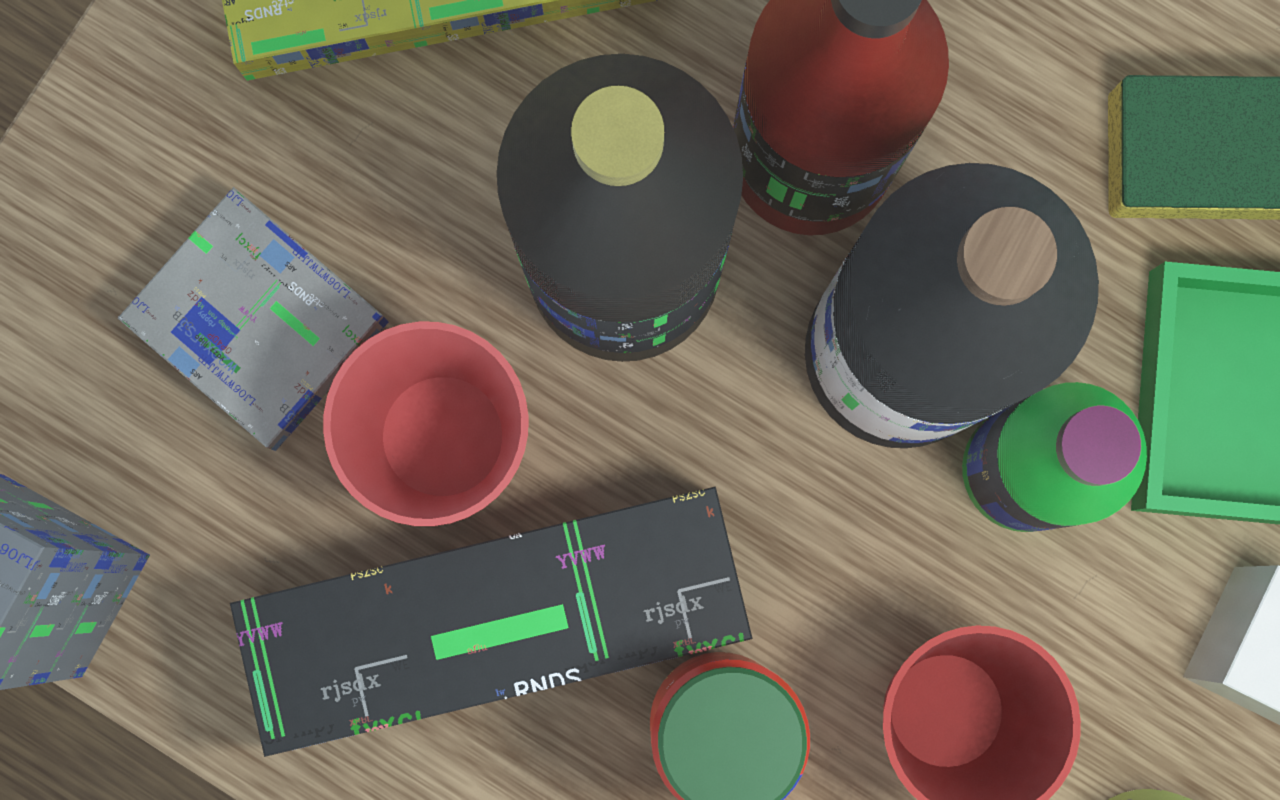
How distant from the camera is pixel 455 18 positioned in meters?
1.030

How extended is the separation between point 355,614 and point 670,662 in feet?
0.497

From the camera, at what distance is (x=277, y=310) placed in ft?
3.374

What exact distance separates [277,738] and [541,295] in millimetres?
220

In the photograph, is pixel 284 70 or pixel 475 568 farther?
pixel 284 70

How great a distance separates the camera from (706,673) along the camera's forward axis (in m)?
0.905

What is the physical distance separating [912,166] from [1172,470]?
18.1 centimetres

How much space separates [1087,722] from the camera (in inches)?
40.98

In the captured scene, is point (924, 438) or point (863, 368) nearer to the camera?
point (863, 368)

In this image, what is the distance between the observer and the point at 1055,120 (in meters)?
1.063

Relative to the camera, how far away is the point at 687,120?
0.795 meters

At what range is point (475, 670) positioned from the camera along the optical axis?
975 millimetres

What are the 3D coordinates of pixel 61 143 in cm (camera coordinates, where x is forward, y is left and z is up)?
(106.2, 26.5, 11.8)

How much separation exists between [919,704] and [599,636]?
15.9 cm

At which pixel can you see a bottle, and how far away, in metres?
[621, 202], 0.776 metres

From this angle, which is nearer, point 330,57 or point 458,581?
point 458,581

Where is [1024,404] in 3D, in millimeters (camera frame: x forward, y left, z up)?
(930, -154, -2)

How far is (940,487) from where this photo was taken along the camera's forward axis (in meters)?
1.049

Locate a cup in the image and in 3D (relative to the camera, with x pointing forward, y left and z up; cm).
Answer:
(425, 423), at (104.8, 9.7, -1.1)
